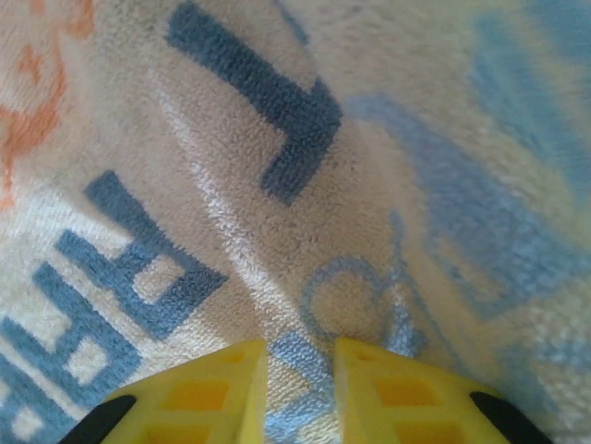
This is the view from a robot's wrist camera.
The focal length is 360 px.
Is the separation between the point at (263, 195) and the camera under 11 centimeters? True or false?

True.

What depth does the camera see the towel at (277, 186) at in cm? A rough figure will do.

9 centimeters.

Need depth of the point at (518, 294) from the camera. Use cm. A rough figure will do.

8 centimeters.

